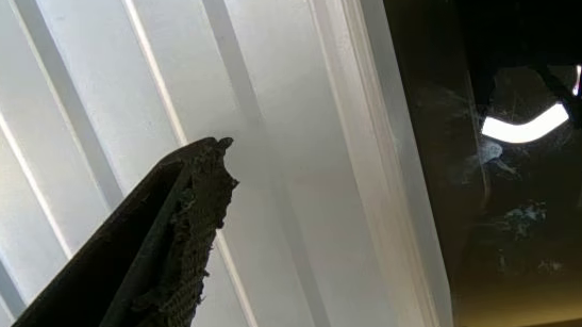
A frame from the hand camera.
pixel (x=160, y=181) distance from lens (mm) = 107
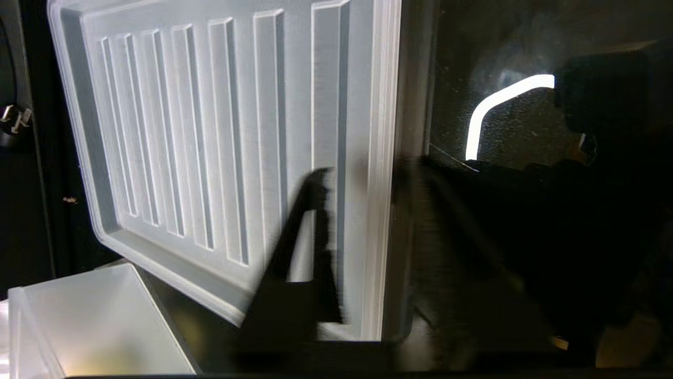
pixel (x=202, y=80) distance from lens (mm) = 211
